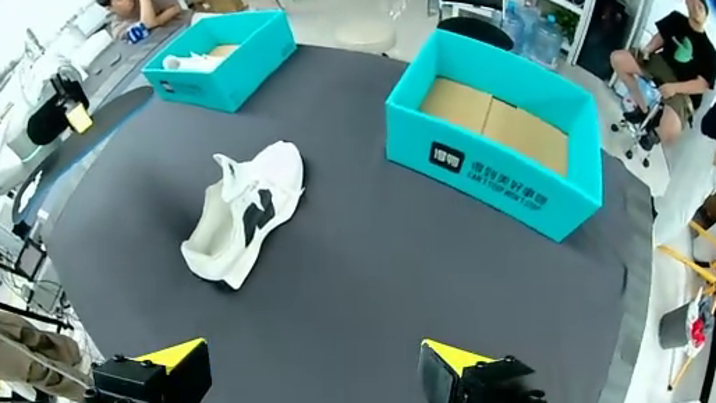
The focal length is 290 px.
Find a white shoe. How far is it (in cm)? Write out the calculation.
Location: (255, 195)
Opposite edges: (205, 195), (280, 223)
Size in the image = √((280 - 205)² + (223 - 195)²) = 80 px
Physical size ≈ 13.6 cm
Distance = focal length × physical size / size in the image = 290 × 13.6 / 80 = 49.3 cm
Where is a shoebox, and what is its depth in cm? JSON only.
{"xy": [484, 122], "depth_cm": 50.9}
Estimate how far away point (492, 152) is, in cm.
35.1
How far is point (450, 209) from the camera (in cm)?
46.1
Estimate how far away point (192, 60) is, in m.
0.662
